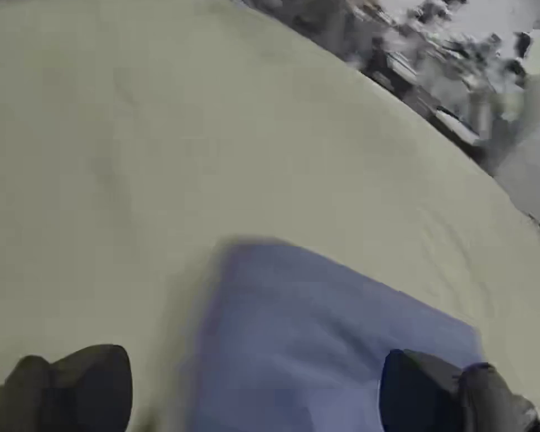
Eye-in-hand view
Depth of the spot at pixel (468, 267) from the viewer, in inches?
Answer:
About 15.2 inches from the camera.
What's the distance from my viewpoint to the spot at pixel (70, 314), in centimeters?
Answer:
It's roughly 13.7 centimeters from the lens.
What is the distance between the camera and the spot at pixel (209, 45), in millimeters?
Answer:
It's 455 millimeters away.
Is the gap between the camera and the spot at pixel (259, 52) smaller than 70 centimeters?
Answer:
yes
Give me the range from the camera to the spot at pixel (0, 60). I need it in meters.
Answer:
I'd estimate 0.217 meters.
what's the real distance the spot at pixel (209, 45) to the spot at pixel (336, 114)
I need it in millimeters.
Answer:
About 237 millimeters.
